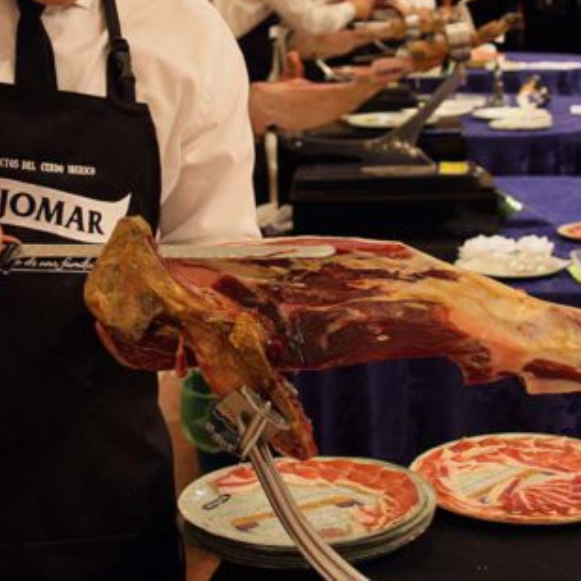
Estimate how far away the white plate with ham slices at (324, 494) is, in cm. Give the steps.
Endpoints: (178, 498), (435, 510)
True size ≈ 30.2 cm
Size in pixels = √((435 − 178)² + (510 − 498)²) = 257 px
Focal length ≈ 1480 px
Distance from the camera = focal length × true size ÷ size in pixels = 1480 × 30.2 ÷ 257 = 173.9 cm
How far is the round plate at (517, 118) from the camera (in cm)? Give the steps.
Endpoints: (489, 119), (553, 120)
True size ≈ 24.5 cm
Size in pixels = √((553 − 489)² + (120 − 119)²) = 64 px
Distance from the camera = focal length × true size ÷ size in pixels = 1480 × 24.5 ÷ 64 = 566.6 cm
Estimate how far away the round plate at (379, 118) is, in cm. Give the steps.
Endpoints: (342, 120), (413, 114)
True size ≈ 26.1 cm
Size in pixels = √((413 − 342)² + (120 − 114)²) = 71 px
Distance from the camera = focal length × true size ÷ size in pixels = 1480 × 26.1 ÷ 71 = 544.1 cm
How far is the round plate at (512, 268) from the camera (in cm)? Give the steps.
Endpoints: (459, 267), (568, 264)
True size ≈ 22.9 cm
Size in pixels = √((568 − 459)² + (267 − 264)²) = 109 px
Distance from the camera = focal length × true size ÷ size in pixels = 1480 × 22.9 ÷ 109 = 310.9 cm
